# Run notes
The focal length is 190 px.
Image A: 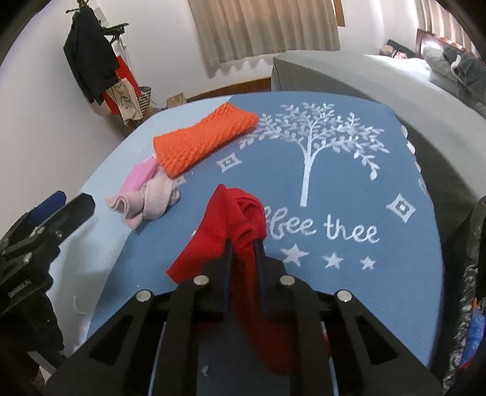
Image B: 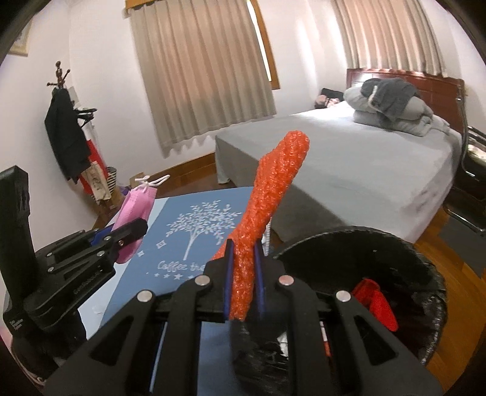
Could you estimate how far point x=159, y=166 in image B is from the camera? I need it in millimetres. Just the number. 2117
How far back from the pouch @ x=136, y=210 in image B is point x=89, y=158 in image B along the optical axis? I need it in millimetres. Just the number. 912
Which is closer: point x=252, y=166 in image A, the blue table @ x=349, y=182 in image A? blue table @ x=349, y=182 in image A
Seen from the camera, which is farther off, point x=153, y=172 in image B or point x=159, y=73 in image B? point x=153, y=172 in image B
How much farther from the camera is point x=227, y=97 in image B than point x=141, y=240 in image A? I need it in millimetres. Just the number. 1814
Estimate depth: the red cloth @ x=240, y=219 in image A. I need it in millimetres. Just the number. 111
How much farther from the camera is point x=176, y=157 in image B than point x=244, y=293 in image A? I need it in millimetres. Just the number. 2057
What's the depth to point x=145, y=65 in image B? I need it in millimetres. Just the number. 1455
